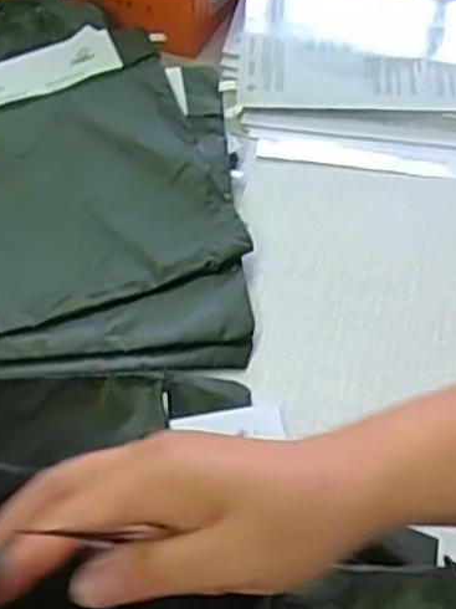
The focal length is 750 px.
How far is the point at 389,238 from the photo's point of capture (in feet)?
2.147

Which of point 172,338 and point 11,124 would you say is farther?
point 11,124

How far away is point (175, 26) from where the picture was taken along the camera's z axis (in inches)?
31.22

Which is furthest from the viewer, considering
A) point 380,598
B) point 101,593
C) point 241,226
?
point 241,226

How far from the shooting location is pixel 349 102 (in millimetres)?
756

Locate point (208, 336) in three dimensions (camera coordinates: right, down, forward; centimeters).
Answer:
(-1.6, 2.5, 56.9)

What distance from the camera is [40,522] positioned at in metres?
0.248

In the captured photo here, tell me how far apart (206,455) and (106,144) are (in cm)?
45.2

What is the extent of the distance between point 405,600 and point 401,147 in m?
0.492

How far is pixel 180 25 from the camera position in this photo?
31.11 inches

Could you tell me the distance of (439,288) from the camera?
619 mm

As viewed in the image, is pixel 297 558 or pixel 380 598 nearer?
pixel 297 558

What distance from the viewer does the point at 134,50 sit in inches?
27.72

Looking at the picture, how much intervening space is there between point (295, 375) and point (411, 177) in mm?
259

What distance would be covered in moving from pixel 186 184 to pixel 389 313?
19.9 cm

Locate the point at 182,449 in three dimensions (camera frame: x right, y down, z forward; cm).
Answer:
(-1.6, 5.1, 25.5)

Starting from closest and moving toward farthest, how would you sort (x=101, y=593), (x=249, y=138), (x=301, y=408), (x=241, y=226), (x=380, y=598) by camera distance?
(x=101, y=593) < (x=380, y=598) < (x=301, y=408) < (x=241, y=226) < (x=249, y=138)

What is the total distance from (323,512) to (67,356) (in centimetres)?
33.4

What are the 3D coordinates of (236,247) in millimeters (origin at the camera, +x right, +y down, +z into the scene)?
(6, -43, 601)

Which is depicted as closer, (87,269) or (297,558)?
(297,558)

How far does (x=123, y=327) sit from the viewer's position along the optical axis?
0.564m

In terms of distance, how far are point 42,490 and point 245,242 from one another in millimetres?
375

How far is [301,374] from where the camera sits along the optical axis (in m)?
0.564
